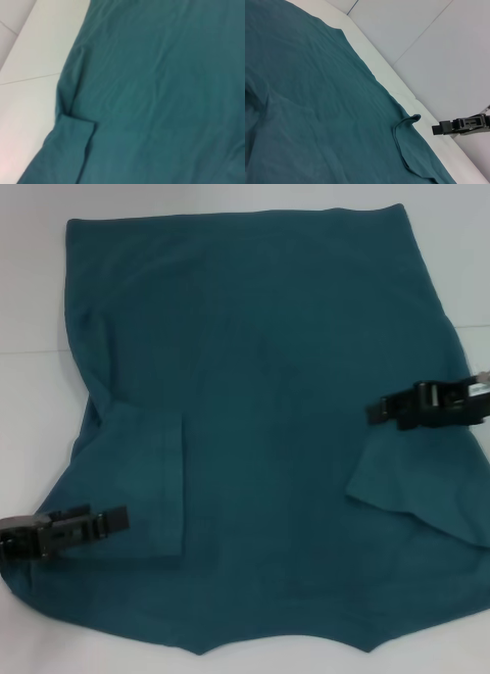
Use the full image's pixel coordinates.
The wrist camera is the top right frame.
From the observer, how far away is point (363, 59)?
770 millimetres

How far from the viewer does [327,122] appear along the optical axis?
0.358 meters

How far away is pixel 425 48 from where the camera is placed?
2.983 ft

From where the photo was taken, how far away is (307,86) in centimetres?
40.0

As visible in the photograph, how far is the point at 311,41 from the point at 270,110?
0.327m

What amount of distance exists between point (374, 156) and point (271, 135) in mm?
184

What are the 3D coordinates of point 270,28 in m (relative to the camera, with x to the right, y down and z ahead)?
(-0.185, -0.128, 0.464)

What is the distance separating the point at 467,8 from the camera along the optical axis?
2.683 feet

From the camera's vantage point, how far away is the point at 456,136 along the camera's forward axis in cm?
82.5

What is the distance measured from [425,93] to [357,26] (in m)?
0.472

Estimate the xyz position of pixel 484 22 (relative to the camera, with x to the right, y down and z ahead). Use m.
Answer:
(0.397, -0.236, 0.783)

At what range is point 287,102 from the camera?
0.315 meters

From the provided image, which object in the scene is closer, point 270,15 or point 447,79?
point 270,15

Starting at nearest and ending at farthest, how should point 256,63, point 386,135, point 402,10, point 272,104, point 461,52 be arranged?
point 272,104 → point 256,63 → point 386,135 → point 461,52 → point 402,10

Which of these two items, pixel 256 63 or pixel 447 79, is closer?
pixel 256 63

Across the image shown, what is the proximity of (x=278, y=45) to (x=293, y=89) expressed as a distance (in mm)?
121

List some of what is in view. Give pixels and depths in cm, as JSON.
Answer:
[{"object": "shirt", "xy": [321, 115], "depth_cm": 36.1}]

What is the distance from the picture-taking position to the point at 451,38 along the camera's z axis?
0.849 meters
